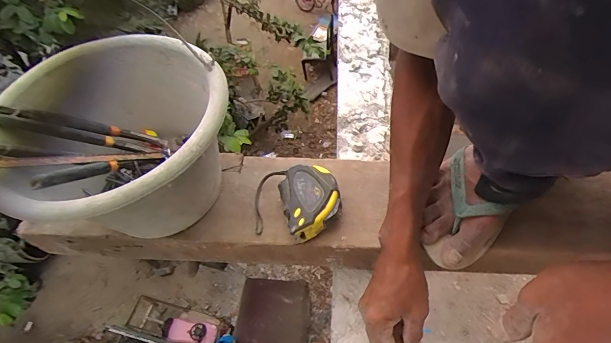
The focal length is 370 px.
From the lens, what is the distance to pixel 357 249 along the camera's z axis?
1.572ft

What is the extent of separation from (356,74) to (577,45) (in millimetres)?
681

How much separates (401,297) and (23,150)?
1.440 ft

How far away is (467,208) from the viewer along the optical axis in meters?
0.437

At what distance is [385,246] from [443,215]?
0.286 ft

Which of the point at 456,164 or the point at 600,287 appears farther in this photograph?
the point at 456,164

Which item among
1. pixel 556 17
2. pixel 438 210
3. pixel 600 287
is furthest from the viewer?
pixel 438 210

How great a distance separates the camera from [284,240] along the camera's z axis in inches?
19.21

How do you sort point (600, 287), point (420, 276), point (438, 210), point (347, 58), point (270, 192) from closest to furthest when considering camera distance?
point (600, 287)
point (420, 276)
point (438, 210)
point (270, 192)
point (347, 58)

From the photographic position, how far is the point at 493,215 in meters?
0.425

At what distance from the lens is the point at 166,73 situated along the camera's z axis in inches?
22.80

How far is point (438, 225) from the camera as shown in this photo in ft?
1.468

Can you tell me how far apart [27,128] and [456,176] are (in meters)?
0.509

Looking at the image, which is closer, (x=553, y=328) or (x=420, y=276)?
(x=553, y=328)

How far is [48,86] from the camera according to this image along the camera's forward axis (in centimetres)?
47.6

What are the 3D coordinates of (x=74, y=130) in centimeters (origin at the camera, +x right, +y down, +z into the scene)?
(-27.8, -4.9, 48.3)

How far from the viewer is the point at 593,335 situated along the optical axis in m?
0.240

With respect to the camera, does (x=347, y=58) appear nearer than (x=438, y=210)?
No

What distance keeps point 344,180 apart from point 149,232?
0.862ft

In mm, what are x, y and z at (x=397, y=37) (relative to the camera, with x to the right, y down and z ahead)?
(92, -133, 368)

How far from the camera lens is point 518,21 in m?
0.111

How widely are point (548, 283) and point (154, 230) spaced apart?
431 mm

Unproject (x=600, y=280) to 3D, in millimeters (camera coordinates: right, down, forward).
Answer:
(206, 76, 238)
